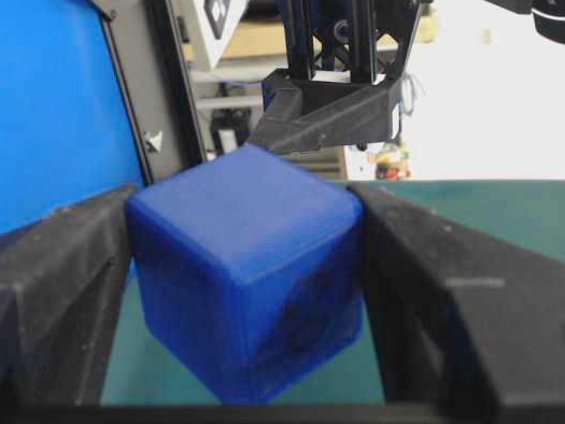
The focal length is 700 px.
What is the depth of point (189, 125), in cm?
91.5
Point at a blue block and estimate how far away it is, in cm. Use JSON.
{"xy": [246, 243], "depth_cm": 12.9}
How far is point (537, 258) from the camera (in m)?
0.106
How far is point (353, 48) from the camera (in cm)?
32.8
